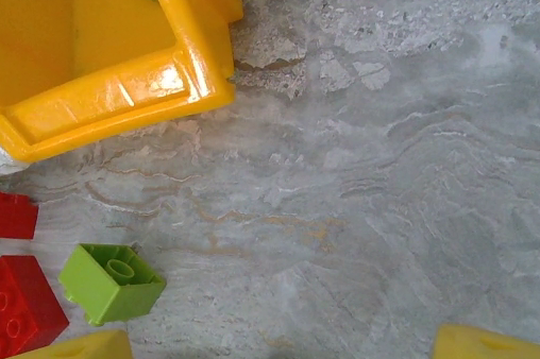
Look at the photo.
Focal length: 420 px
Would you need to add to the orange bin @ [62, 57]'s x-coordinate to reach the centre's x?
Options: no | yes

yes

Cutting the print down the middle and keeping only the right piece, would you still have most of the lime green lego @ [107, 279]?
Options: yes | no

no

